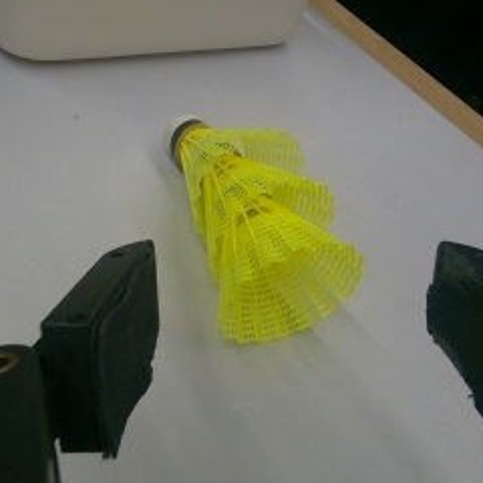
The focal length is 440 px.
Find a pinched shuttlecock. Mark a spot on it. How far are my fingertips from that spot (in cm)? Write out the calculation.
Where the fingertips would meet: pixel (291, 275), depth ~ 11.2 cm
Pinched shuttlecock: pixel (240, 190), depth ~ 19.0 cm
Ahead = object depth - fingertip depth = 19.0 - 11.2 = 7.8 cm
Right of the fingertips ~ -1.6 cm
Down from the fingertips ~ -3.1 cm
Straight-line distance = sqrt(ahead**2 + right**2 + down**2) = sqrt(7.8**2 + (-1.6)**2 + (-3.1)**2) = 8.5 cm
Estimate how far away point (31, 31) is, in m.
0.253
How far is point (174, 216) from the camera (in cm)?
22.8
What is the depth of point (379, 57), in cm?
46.1
